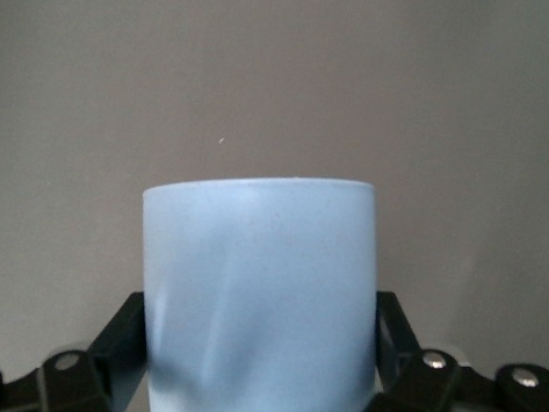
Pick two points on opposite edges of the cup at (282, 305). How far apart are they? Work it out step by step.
Actual size ≈ 6.4 cm
Edges: (145, 305), (375, 305)
Size in pixels = 375 - 145 = 230 px
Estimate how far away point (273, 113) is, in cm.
51.7
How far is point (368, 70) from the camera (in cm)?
51.2
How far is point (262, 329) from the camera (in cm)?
10.6
